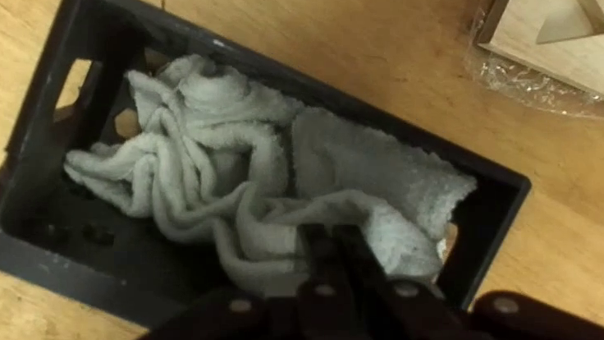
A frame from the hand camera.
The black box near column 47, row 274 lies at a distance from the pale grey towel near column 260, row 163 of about 0.088 metres.
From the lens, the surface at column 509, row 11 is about 0.285 metres away.
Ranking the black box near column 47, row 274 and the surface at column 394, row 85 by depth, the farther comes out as the surface at column 394, row 85.
